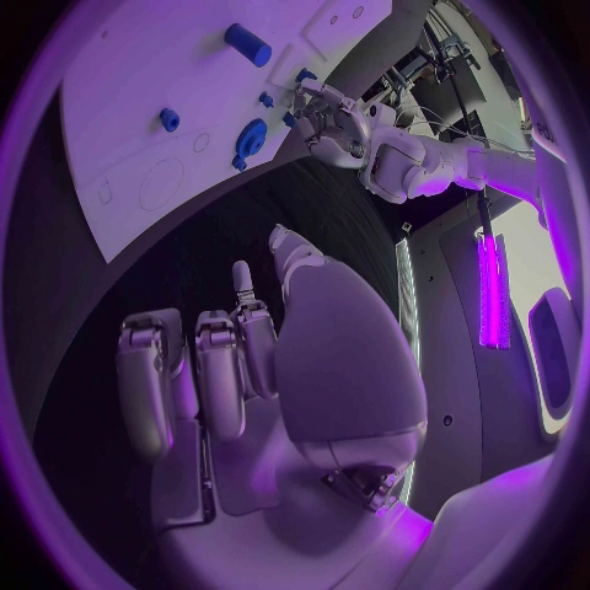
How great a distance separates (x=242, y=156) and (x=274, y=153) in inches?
6.49

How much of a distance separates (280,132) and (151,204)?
280 millimetres

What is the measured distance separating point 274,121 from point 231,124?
0.112 metres

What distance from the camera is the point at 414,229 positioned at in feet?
7.245

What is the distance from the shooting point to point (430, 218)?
2046 mm

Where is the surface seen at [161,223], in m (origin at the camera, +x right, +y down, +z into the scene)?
(-0.211, -0.093, 0.212)

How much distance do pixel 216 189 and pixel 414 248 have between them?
2.738m

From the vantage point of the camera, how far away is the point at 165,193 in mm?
159

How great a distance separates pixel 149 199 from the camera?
0.459ft

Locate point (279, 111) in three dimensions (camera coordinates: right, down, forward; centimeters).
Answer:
(-1.9, -25.7, 22.2)

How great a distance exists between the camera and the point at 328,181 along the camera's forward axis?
1501 millimetres

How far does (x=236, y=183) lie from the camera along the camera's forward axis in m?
0.357

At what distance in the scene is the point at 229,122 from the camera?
162 mm

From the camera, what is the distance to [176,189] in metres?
0.174

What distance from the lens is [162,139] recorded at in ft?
0.337

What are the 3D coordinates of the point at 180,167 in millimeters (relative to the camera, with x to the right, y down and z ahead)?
(-135, -124, 152)

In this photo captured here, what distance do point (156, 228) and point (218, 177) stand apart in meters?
0.124
